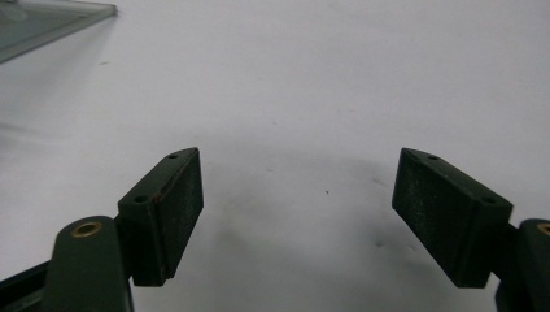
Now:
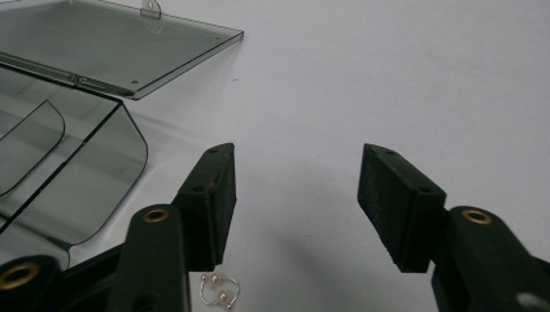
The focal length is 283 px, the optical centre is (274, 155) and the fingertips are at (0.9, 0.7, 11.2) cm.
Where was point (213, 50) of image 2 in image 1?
[67, 26]
